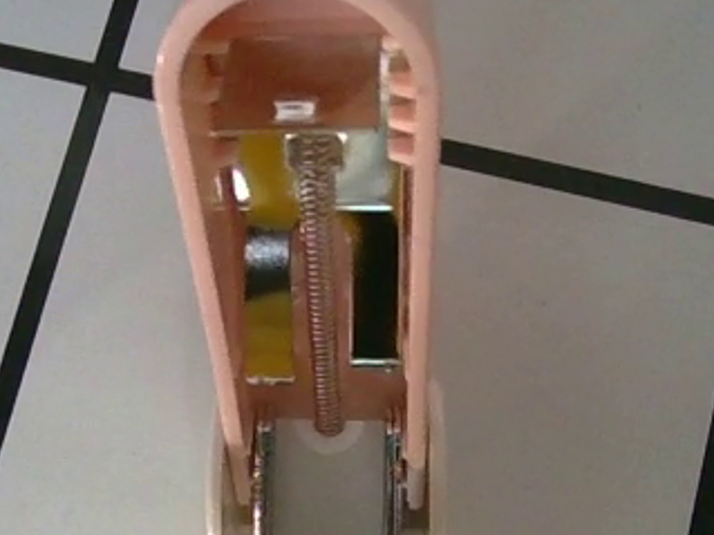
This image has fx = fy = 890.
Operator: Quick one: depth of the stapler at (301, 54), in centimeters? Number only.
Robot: 6.9
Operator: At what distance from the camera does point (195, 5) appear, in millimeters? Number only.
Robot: 61
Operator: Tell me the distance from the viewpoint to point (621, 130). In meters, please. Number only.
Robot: 0.133
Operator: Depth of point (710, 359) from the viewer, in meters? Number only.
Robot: 0.125
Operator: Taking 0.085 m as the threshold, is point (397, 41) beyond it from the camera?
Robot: No
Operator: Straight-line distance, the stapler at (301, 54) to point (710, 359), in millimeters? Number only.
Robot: 82
